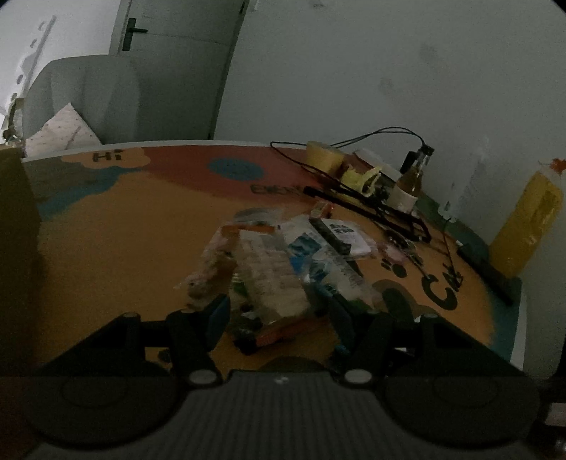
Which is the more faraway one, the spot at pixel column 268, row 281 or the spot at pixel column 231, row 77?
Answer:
the spot at pixel column 231, row 77
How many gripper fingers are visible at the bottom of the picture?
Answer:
Two fingers.
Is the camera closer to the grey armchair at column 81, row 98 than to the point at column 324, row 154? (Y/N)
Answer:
N
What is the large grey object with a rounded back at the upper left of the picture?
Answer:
It is a chair.
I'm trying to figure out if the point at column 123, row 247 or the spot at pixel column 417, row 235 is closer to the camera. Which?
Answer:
the point at column 123, row 247
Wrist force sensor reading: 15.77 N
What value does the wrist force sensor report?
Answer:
15.77 N
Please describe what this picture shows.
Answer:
A dark two-fingered gripper is positioned over a table holding a pile of packets and assorted items, with a grey chair and a door in the background.
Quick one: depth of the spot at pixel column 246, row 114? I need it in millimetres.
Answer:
1490 mm
